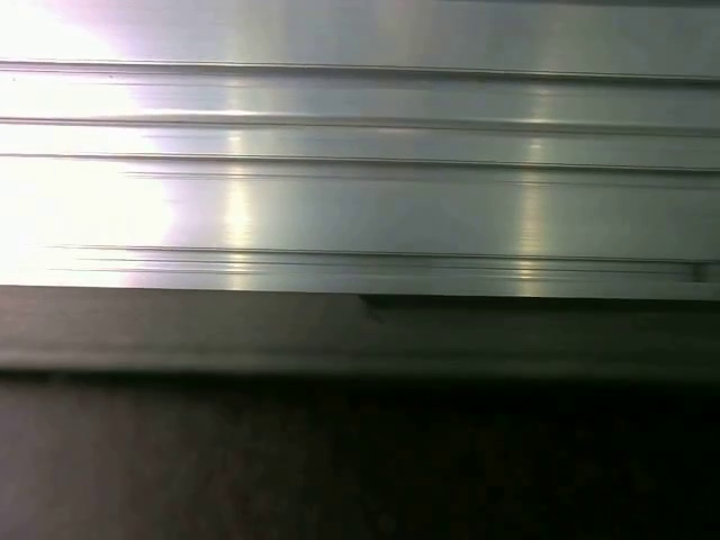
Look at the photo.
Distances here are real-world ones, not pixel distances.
Can you estimate how far pixel (570, 114) is from pixel (134, 230)? Spell it out.
Answer:
Twenty centimetres.
Can you estimate how far pixel (505, 140) is from pixel (140, 46)? Spell it out.
Answer:
Seventeen centimetres.
Can you estimate how far pixel (277, 100) is from pixel (81, 151)? Spell it out.
Answer:
Nine centimetres.
Where along the depth axis is pixel (505, 140), counting from the camera? Spell it out.
Answer:
Twenty centimetres.
Is distance camera to pixel (277, 100) smaller than 50 centimetres? (yes/no)
Answer:
Yes.
I'd like the distance from the camera to pixel (134, 230). Spell it out.
Answer:
Twenty centimetres.
Depth reading at pixel (570, 114)? Spell it out.
Answer:
Twenty centimetres.
